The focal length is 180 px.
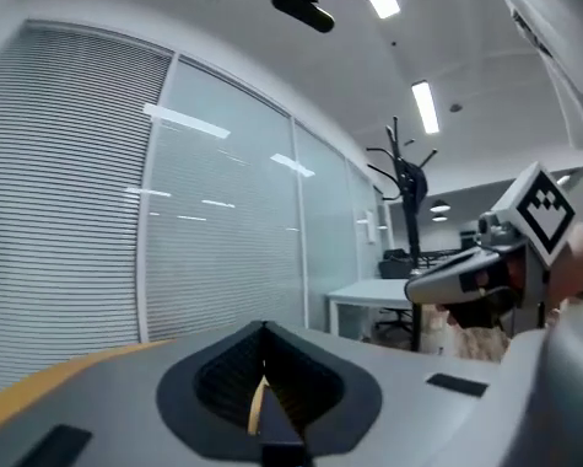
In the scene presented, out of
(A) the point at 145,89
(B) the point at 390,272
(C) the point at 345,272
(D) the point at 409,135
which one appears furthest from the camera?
(D) the point at 409,135

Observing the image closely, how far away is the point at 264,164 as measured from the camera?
1.22 m

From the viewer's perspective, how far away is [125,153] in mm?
571

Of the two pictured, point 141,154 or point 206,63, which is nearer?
point 141,154

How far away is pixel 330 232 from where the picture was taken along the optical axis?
5.923ft

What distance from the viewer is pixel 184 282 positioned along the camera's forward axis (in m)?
0.74

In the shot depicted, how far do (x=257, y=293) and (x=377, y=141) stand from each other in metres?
3.63

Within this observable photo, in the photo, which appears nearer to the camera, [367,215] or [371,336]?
[371,336]

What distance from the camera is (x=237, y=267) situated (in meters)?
0.97

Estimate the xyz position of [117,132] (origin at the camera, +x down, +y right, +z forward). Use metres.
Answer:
(-0.458, -0.747, 0.535)

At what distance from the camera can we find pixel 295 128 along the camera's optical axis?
1565 mm

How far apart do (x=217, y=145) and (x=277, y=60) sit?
1.47 m

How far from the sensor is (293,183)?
144.3 cm

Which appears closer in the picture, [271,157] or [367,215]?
[271,157]

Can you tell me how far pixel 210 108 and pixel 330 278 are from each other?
65.39 inches

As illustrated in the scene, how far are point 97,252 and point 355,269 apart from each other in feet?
7.54

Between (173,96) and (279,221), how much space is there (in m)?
1.01

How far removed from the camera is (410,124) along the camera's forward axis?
2.88 metres

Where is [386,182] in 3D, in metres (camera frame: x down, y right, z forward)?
(-1.113, 2.118, 3.935)

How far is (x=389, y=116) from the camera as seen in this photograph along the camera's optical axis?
2791 mm

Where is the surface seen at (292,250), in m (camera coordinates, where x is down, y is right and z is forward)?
(0.120, 0.011, 1.348)

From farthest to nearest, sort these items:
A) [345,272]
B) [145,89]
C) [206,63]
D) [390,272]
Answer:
[390,272], [345,272], [206,63], [145,89]

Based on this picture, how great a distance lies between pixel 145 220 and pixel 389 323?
116.37 inches
